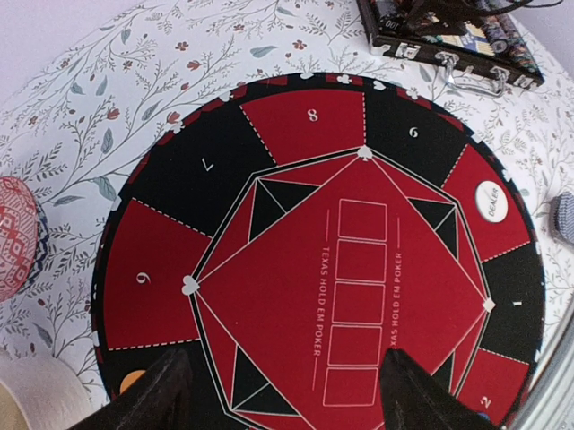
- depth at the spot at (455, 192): 0.284 meters.
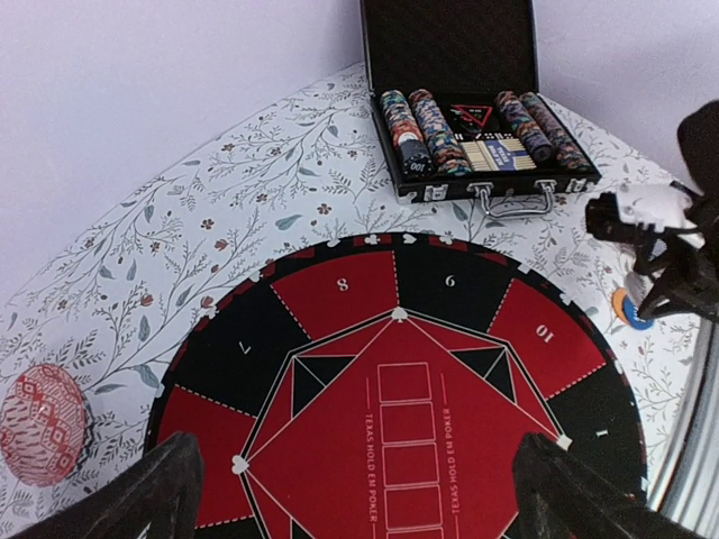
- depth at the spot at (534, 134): 0.476 meters.
